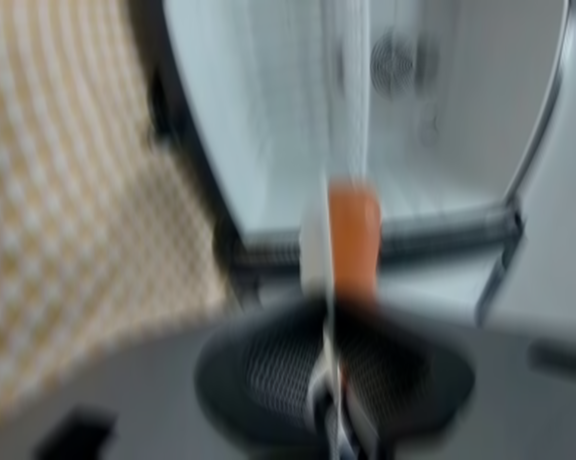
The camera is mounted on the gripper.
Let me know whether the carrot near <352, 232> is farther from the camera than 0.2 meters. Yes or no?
no
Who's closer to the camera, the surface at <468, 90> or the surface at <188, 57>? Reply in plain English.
The surface at <188, 57> is closest.
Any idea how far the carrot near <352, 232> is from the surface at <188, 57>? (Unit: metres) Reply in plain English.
About 0.206 meters apart.
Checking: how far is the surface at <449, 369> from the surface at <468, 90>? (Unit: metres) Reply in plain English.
About 0.437 meters apart.
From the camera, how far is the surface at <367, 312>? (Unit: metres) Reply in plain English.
Close to 0.088 meters.
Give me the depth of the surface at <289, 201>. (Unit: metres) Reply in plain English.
0.357 meters.
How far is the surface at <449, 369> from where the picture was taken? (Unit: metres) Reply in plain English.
Its depth is about 0.047 meters.
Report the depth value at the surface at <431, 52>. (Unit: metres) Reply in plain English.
0.256 meters or so.
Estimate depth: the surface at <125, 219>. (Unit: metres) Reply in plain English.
Roughly 0.181 meters from the viewpoint.
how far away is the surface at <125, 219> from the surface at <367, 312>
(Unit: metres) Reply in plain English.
0.203 meters or so.
